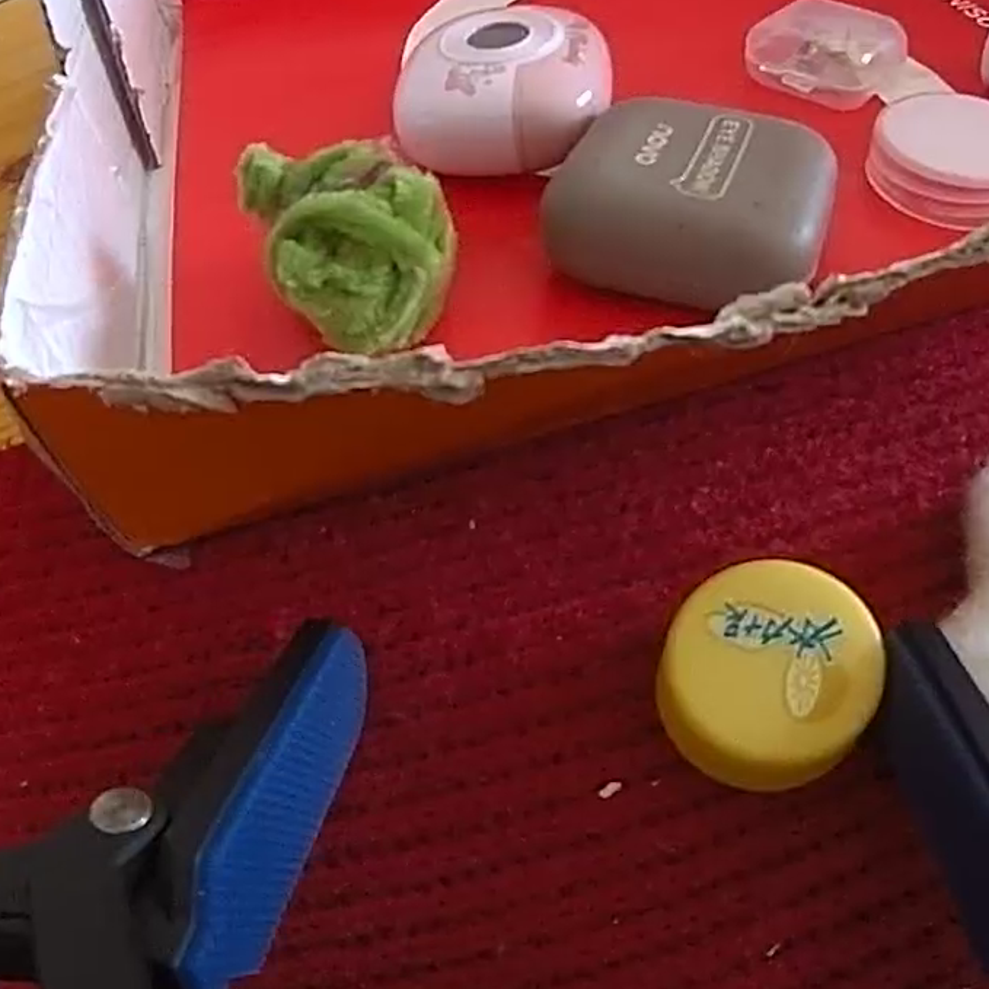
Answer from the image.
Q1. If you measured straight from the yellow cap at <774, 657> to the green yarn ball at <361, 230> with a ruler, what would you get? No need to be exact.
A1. 0.08 metres

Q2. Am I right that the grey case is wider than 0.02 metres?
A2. yes

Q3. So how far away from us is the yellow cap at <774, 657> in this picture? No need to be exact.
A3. 0.11 metres

